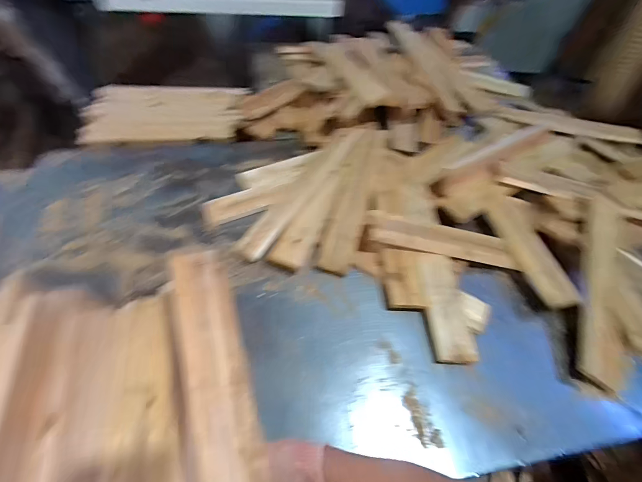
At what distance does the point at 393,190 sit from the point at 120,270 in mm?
747

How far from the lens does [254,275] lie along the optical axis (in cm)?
72.6

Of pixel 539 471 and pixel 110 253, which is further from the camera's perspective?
pixel 539 471

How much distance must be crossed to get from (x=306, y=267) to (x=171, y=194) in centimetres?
47.3

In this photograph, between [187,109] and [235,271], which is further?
[187,109]

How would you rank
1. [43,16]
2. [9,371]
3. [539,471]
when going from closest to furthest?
[9,371] → [539,471] → [43,16]

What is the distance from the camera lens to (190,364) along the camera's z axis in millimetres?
420

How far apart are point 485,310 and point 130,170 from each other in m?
1.151

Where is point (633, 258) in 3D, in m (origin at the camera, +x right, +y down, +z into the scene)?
(0.925, 0.050, 0.898)

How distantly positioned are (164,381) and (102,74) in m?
1.843

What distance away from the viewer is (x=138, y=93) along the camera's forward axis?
1.248m

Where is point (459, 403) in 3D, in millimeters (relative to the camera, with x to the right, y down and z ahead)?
(282, 331, 618)

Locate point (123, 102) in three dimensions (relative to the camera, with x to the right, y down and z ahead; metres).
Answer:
(-0.791, -0.554, 1.205)

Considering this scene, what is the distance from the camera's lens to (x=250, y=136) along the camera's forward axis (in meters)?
1.174

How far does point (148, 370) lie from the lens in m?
0.524

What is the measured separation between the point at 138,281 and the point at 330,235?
1.570ft

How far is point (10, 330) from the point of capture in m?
0.490

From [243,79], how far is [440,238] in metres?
1.943

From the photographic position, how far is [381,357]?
2.177 feet

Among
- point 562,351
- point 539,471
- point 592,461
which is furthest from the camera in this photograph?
point 539,471

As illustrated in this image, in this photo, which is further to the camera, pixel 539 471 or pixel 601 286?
pixel 539 471

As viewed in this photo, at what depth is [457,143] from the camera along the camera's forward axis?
3.592 ft

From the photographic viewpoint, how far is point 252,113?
113.8 cm
